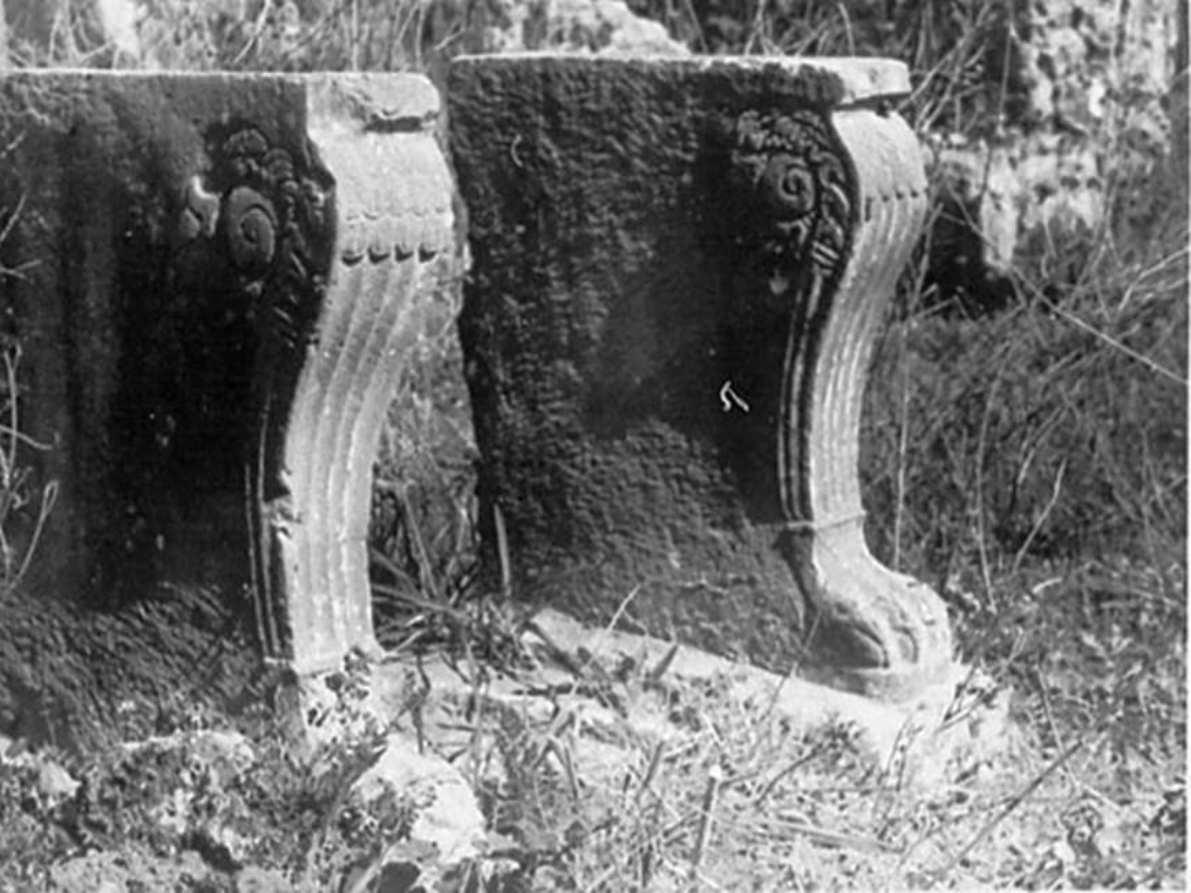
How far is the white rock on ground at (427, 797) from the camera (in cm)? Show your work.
Opposite edges: (389, 739), (456, 869)
Actual span: about 23.6 cm
Span in the image = sqrt((456 - 389)^2 + (869 - 739)^2) = 146 px
Focal length: about 2890 px
Depth = focal length * actual span / span in the image = 2890 * 23.6 / 146 = 467.2 cm
